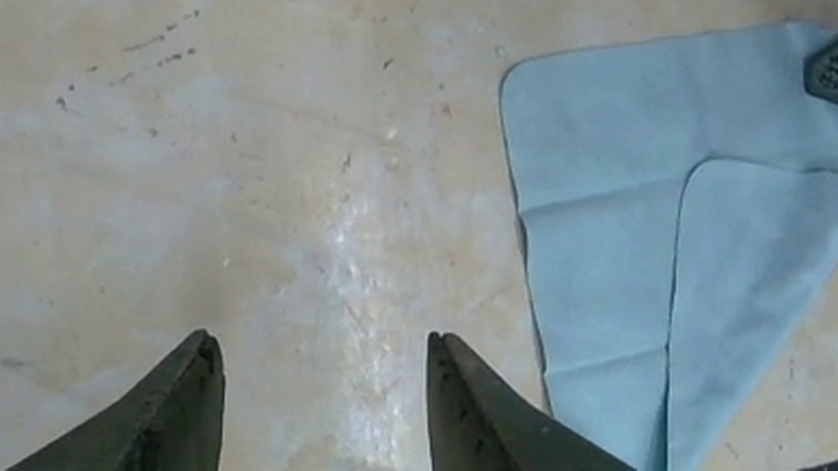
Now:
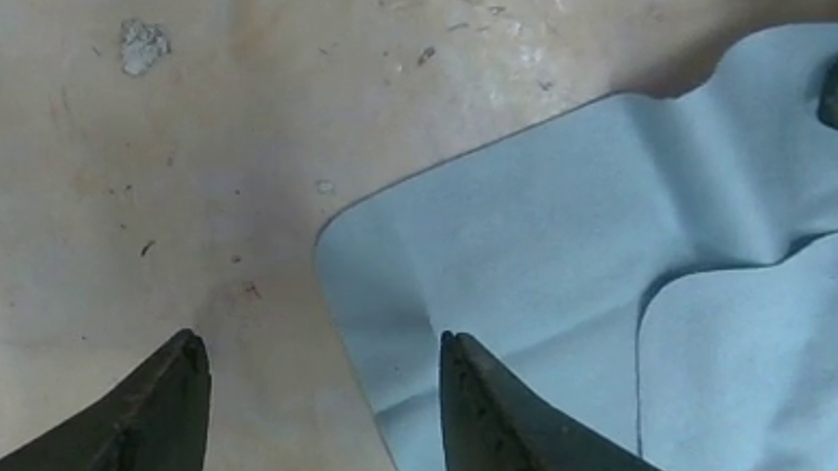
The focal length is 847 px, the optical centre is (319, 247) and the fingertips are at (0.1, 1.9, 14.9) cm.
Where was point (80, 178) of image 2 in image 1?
[356, 4]
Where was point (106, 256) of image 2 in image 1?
[361, 62]
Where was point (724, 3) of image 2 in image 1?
[728, 0]
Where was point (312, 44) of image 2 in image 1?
out of view
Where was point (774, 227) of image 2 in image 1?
[763, 150]
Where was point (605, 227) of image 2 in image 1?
[666, 121]
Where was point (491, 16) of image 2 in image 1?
out of view
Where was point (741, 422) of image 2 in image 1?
[736, 282]
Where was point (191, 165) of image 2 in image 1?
[424, 15]
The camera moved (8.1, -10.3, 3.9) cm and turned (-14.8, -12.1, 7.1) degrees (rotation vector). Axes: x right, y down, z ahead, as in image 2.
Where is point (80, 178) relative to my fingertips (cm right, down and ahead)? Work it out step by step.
Match in image 1: (356, 4)
Lens distortion: small
With the camera's turn undone = (356, 4) rotated by (14.8, 12.1, -7.1) degrees = (505, -286)
Parallax in y = -286 − 178 = -464 px
Pixels from centre = -286 − 247 = -533 px
Depth = (focal length × move down − pixels from centre × move ahead) ÷ parallax = (847 × (-10.3) − (-533) × 3.9) ÷ (-464) = (-8724.1 − (-2078.7)) ÷ (-464) = -6645.4 ÷ (-464) = 14.3 cm
Right of the camera = (x − centre x) × depth ÷ focal length = (80 − 319) × 14.3 ÷ 847 = -4.0 cm
Down from the camera = (y − centre y) × depth ÷ focal length = (178 − 247) × 14.3 ÷ 847 = -1.2 cm
Offset = (right, down, depth) − fingertips = (-4.0, -1.2, 14.3) − (0.1, 1.9, 14.9) = (-4.1, -3.1, -0.6) cm
If I closed now, would that point be between the fingertips? no
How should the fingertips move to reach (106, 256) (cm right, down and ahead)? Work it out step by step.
Match in image 1: (361, 62)
Lens distortion: small
With the camera's turn undone = (361, 62) rotated by (14.8, 12.1, -7.1) degrees = (518, -214)
Parallax in y = -214 − 256 = -470 px
Pixels from centre = -214 − 247 = -461 px
Depth = (focal length × move down − pixels from centre × move ahead) ÷ parallax = (847 × (-10.3) − (-461) × 3.9) ÷ (-470) = (-8724.1 − (-1797.9)) ÷ (-470) = -6926.2 ÷ (-470) = 14.7 cm
Right of the camera = (x − centre x) × depth ÷ focal length = (106 − 319) × 14.7 ÷ 847 = -3.7 cm
Down from the camera = (y − centre y) × depth ÷ focal length = (256 − 247) × 14.7 ÷ 847 = 0.2 cm
Offset = (right, down, depth) − fingertips = (-3.7, 0.2, 14.7) − (0.1, 1.9, 14.9) = (-3.8, -1.7, -0.2) cm
If I closed now, would that point be between the fingertips? maybe
